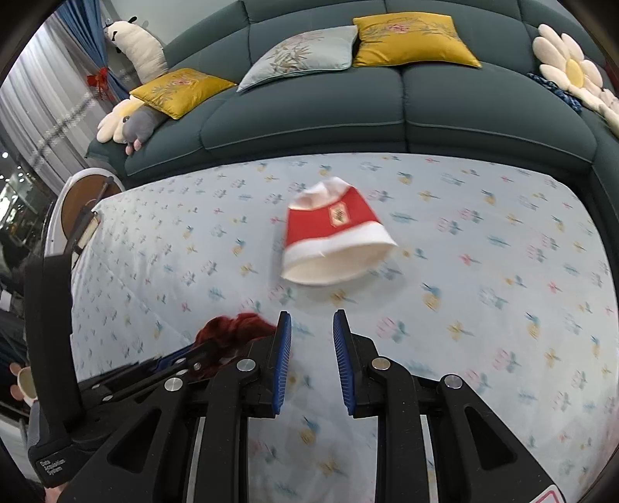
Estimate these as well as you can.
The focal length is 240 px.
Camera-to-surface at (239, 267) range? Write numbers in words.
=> twenty-four centimetres
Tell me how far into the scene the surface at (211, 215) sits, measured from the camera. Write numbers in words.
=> thirty centimetres
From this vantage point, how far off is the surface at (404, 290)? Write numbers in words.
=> eighteen centimetres
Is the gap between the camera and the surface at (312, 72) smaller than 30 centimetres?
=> no
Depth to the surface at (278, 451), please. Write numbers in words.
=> fourteen centimetres
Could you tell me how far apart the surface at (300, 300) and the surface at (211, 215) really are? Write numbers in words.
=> eighteen centimetres
